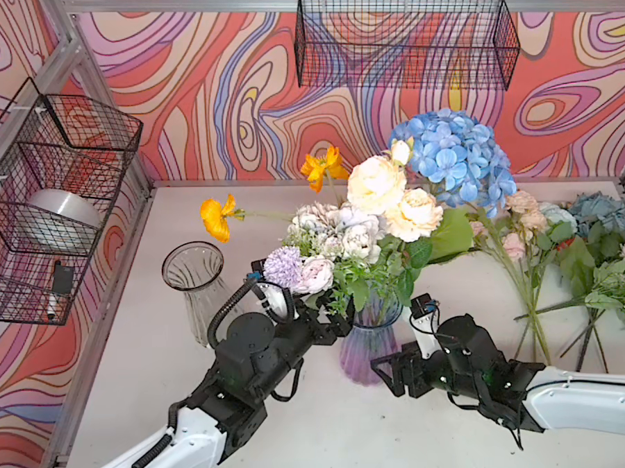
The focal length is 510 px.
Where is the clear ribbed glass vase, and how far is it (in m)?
(196, 267), 0.852 m
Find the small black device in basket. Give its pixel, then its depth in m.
(64, 274), 0.746 m
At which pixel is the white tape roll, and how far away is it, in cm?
(63, 202), 75.5 cm
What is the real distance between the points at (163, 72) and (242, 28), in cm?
19.8
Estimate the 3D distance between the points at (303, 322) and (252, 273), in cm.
9.7
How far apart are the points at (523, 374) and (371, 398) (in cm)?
32.6
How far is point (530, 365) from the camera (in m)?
0.678
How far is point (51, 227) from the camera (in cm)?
72.1
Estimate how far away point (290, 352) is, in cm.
67.7
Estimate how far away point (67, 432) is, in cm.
88.2
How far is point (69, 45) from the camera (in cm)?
94.3
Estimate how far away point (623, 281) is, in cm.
93.1
